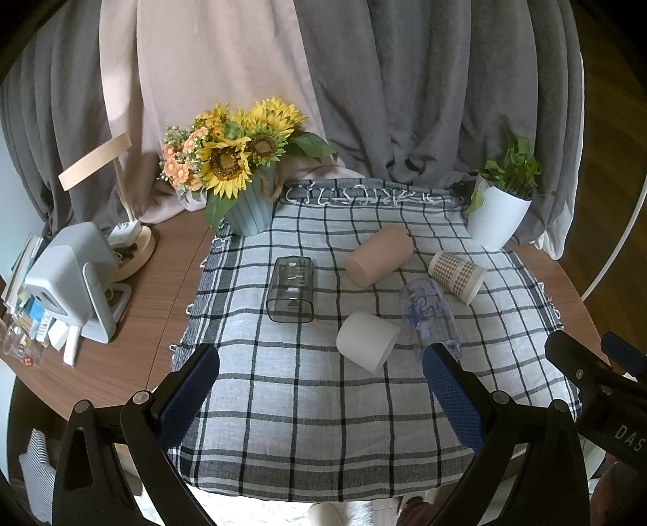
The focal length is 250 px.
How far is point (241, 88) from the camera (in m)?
0.408
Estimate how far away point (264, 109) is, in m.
0.374
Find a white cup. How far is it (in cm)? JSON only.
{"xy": [367, 342], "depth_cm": 28.4}
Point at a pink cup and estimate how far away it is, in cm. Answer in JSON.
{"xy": [378, 255], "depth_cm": 39.1}
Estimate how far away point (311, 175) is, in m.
0.596
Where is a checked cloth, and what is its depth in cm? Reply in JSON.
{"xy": [307, 409], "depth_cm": 28.1}
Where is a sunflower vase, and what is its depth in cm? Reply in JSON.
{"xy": [246, 202], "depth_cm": 44.7}
